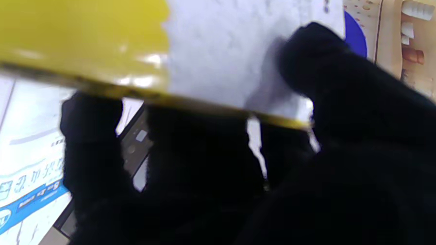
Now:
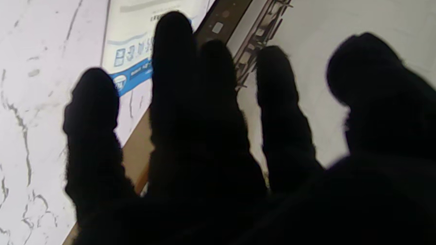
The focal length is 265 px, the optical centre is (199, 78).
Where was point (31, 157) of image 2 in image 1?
out of view
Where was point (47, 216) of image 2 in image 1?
out of view
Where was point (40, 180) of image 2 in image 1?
out of view
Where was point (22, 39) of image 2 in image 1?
out of view
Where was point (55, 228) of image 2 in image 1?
out of view
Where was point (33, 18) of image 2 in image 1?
out of view
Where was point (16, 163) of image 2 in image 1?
out of view
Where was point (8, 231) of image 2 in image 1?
out of view
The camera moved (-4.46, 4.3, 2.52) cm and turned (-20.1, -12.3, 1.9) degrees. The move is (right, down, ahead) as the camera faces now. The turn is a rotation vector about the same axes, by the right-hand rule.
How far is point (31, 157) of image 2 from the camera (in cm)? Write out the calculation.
Same point in image 1: out of view, so can't triangulate
Depth by eye ≈ 27.4 cm
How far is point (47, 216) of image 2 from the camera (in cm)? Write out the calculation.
Same point in image 1: out of view, so can't triangulate
Depth by eye ≈ 35.3 cm
